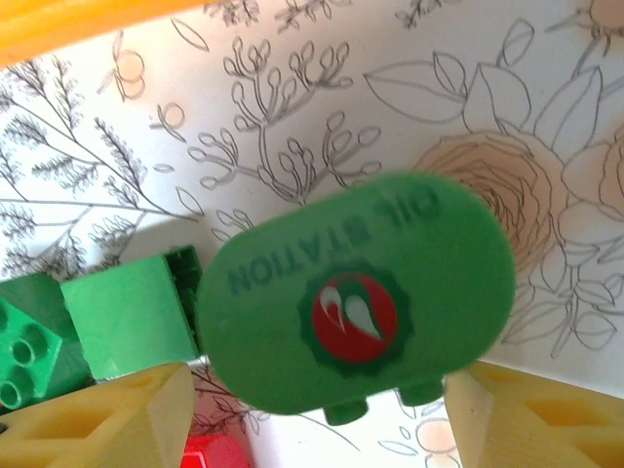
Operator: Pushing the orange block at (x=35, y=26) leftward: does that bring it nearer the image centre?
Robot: no
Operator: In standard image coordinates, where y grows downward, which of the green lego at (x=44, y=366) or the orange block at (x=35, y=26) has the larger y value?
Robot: the green lego
